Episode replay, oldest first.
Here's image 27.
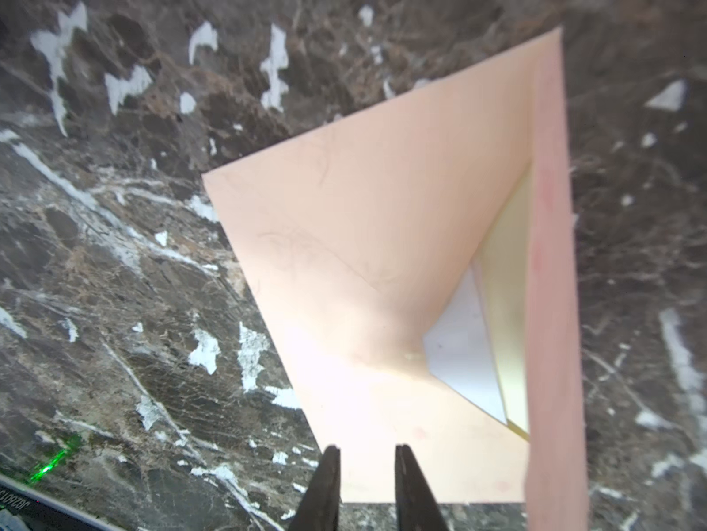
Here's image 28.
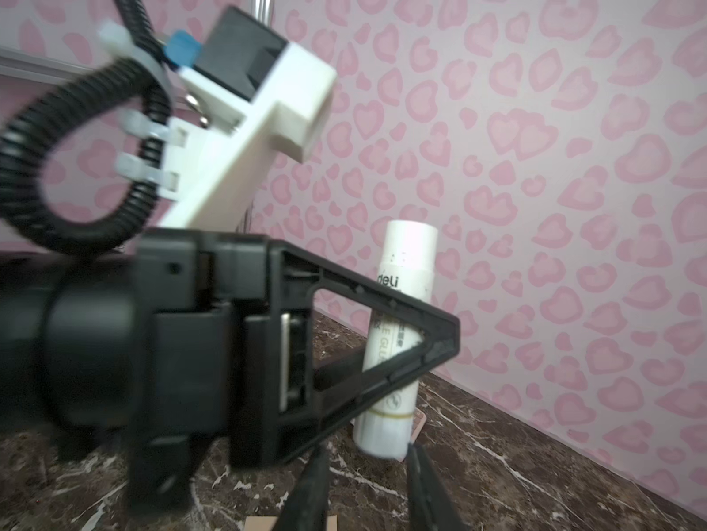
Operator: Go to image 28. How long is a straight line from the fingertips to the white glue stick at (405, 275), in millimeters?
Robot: 57 millimetres.
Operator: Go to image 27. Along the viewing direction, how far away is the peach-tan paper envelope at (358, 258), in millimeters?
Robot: 104 millimetres.
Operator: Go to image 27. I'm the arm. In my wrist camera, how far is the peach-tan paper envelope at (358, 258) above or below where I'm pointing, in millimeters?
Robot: 43 millimetres up.
